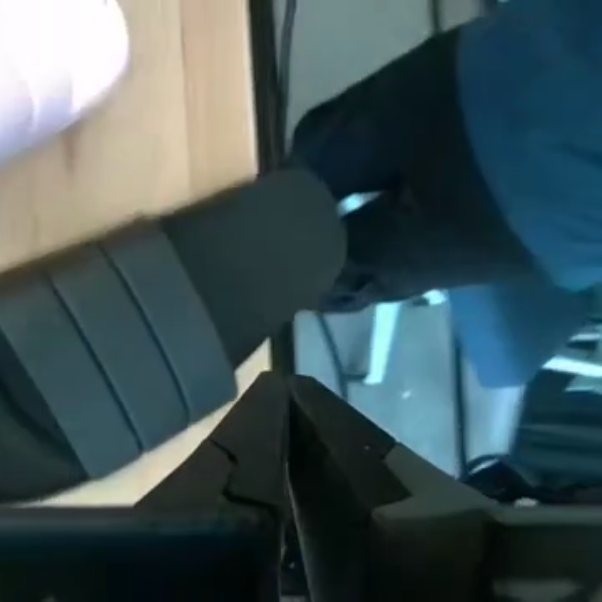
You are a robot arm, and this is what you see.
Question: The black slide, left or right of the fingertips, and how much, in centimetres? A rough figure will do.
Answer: left 8 cm

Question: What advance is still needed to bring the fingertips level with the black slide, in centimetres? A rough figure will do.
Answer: around 10 cm

